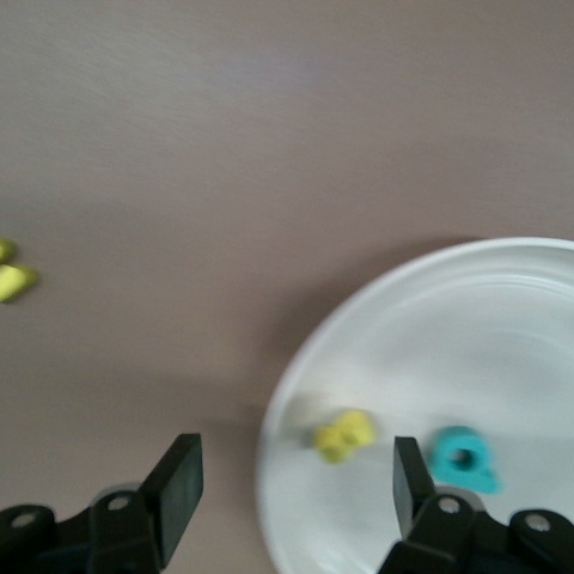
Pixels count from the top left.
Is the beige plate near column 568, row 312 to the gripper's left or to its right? right
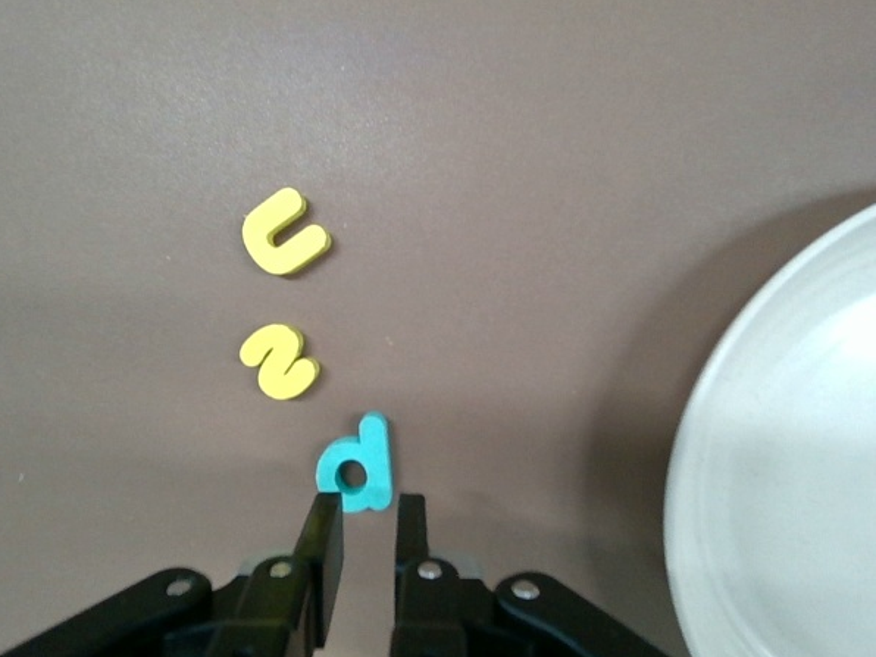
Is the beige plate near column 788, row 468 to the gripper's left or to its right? right
